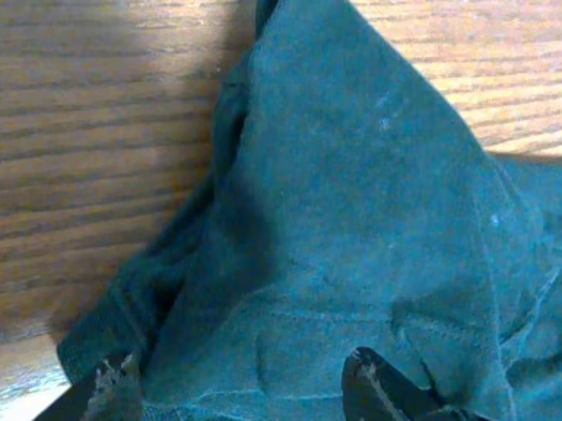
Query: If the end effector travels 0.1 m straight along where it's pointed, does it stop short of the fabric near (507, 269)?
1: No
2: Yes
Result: 1: No
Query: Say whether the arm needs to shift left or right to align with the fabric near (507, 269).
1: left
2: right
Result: 2: right
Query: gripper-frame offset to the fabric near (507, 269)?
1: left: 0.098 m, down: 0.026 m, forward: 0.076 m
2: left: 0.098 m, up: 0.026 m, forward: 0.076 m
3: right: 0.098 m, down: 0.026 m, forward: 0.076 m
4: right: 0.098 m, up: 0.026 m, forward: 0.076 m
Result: 3: right: 0.098 m, down: 0.026 m, forward: 0.076 m
